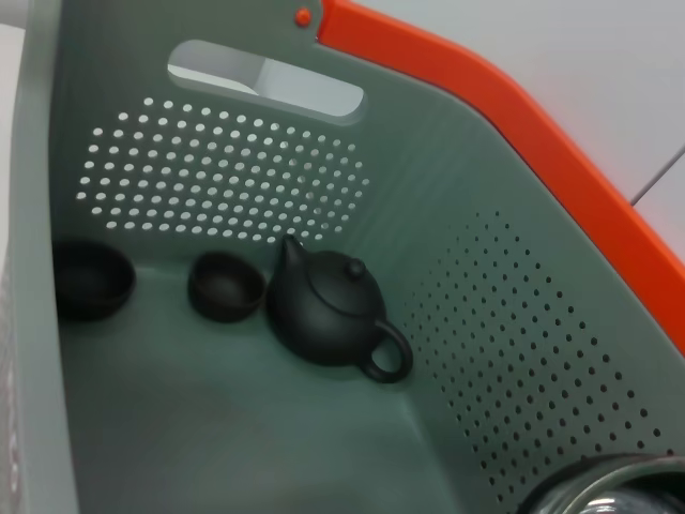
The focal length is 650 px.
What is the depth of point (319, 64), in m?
0.35
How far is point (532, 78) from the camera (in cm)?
38.0
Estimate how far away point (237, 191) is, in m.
0.39
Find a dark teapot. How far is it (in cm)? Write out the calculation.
Location: (324, 300)
Endpoints: (269, 287), (401, 334)
Span in pixels = √((401 - 269)² + (334 - 287)²) = 140 px
Physical span ≈ 9.0 cm
Depth = focal length · physical span / span in pixels = 650 · 9.0 / 140 = 41.8 cm
